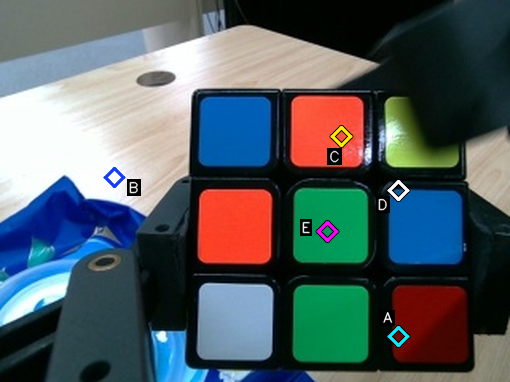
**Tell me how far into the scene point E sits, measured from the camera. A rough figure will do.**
0.07 m

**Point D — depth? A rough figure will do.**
0.06 m

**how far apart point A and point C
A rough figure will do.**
0.04 m

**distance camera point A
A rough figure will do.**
0.06 m

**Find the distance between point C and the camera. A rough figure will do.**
0.07 m

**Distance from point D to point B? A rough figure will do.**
0.28 m

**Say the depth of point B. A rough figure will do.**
0.30 m

